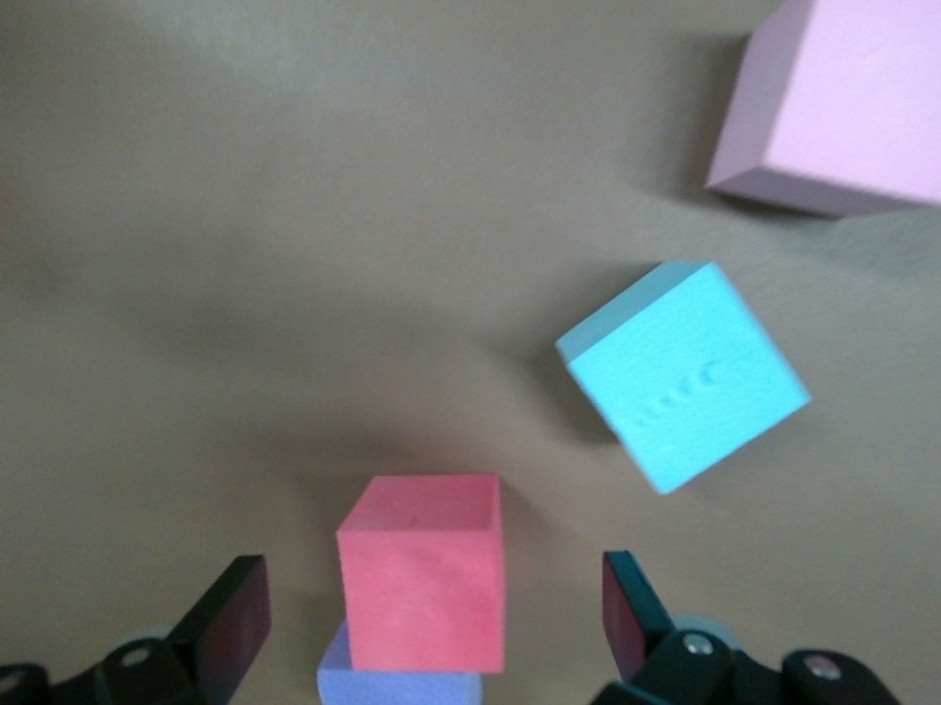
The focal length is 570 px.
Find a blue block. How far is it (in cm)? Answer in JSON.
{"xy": [681, 370], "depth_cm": 19.1}
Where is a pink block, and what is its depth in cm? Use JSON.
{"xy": [419, 539], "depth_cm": 20.6}
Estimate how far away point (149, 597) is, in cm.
28.9
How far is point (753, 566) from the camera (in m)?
0.259
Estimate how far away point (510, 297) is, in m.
0.251
